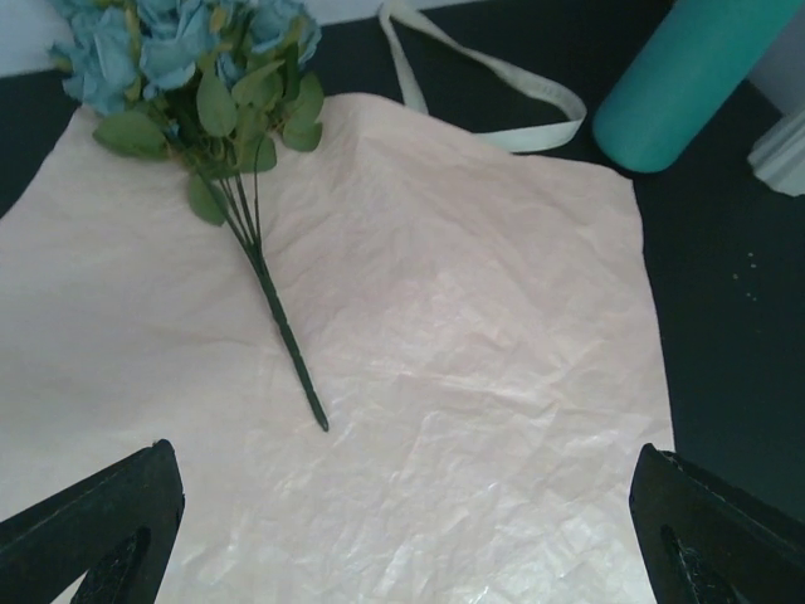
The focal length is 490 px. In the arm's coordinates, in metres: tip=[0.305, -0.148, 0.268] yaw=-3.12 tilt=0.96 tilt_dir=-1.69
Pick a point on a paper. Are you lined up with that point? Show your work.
Paper: pixel (462, 282)
Spot straight below the gripper: (333, 542)
Error right in the image ≈ 0.092 m
Error up in the image ≈ 0.199 m
Image right, in the arm's axes = (cos(yaw), sin(yaw)) = (cos(-3.12), sin(-3.12)) = (-1.000, -0.022)
Image up, in the arm's axes = (-sin(yaw), cos(yaw)) = (0.022, -1.000)
Move = error right × image right + error up × image up = 0.092 × (-1.000, -0.022) + 0.199 × (0.022, -1.000) = (-0.088, -0.201) m
New position = tip + move = (0.305, -0.148) + (-0.088, -0.201) = (0.217, -0.349) m
Distance to move = √((-0.088)² + (-0.201)²) = 0.219 m
Lined up (within 0.02 m)? 0.219 ≥ 0.02, so no
